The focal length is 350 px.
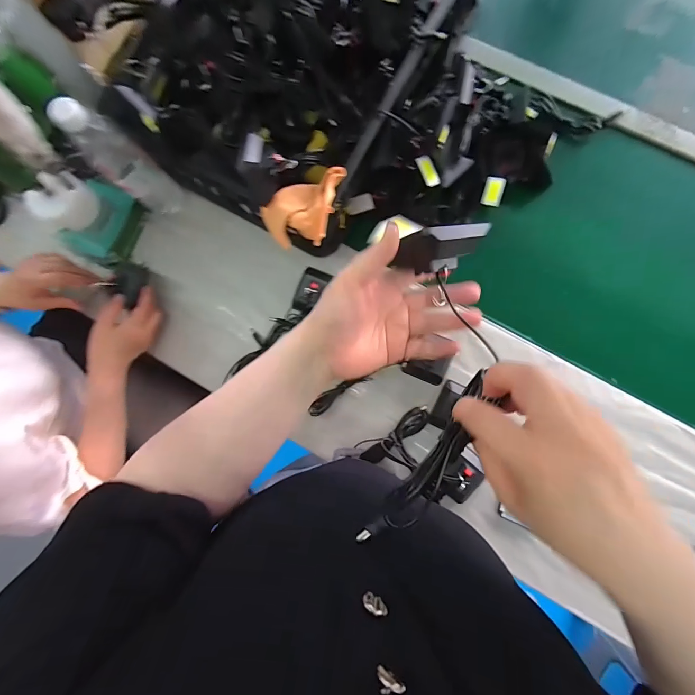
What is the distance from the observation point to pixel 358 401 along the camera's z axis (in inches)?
22.89

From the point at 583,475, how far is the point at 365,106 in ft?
1.72

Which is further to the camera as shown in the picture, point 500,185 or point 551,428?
point 500,185

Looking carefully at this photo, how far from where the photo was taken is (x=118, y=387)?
575 millimetres

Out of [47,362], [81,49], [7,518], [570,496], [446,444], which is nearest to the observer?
[570,496]

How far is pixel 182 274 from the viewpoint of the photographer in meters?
0.60

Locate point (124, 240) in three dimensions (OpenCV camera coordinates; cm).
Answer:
(-40.3, -19.2, 62.5)

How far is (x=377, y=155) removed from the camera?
54.6 centimetres

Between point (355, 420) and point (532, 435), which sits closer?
point (532, 435)

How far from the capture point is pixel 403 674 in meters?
0.17

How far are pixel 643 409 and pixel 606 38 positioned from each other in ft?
2.26

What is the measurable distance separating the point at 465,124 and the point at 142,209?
0.58m

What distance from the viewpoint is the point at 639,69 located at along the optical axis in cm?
61.7

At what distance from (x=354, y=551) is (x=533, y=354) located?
1.517ft

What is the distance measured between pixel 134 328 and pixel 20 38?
1.259 feet

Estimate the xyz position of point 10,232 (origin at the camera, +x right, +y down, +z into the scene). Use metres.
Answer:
(-0.716, -0.243, 0.736)

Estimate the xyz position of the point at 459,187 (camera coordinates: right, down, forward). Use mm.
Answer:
(195, -278, 603)

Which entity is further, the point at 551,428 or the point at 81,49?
the point at 81,49

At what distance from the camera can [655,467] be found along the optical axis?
549mm

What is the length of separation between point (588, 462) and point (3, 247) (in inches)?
41.46

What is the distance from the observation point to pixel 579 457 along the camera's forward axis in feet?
0.59

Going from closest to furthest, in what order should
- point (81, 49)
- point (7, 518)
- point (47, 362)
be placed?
point (7, 518) < point (47, 362) < point (81, 49)

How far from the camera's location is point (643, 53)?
614 millimetres
